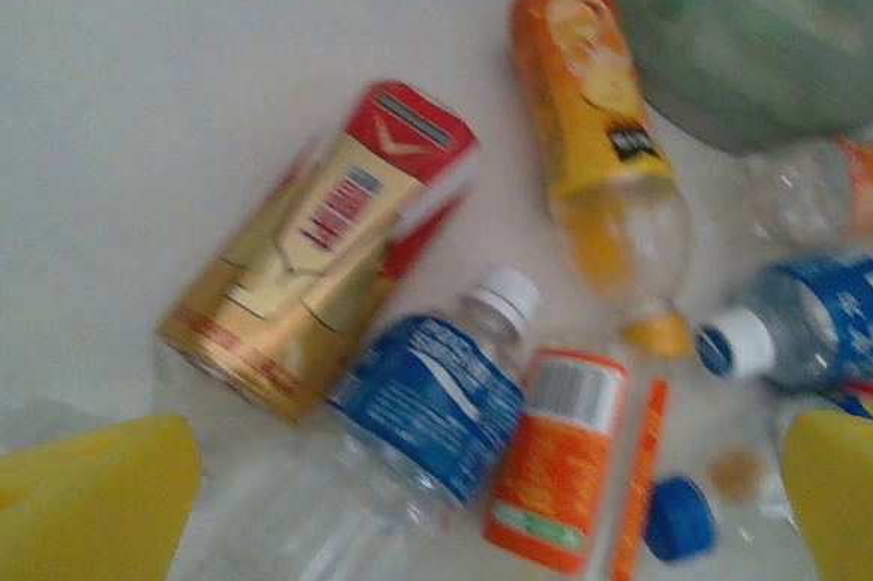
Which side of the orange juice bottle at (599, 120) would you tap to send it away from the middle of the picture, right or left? left
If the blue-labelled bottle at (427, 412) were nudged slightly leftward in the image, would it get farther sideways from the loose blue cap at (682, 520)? yes
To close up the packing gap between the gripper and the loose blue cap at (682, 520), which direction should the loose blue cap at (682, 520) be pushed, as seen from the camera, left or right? left
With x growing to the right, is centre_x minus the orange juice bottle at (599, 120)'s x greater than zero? no
